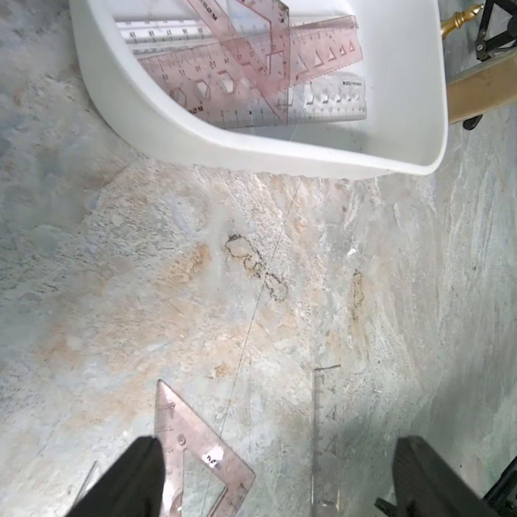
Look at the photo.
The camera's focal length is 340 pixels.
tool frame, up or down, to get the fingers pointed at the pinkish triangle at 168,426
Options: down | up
down
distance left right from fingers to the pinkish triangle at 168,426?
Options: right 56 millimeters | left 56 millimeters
left 56 millimeters
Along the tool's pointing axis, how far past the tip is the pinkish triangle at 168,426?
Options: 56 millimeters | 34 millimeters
56 millimeters
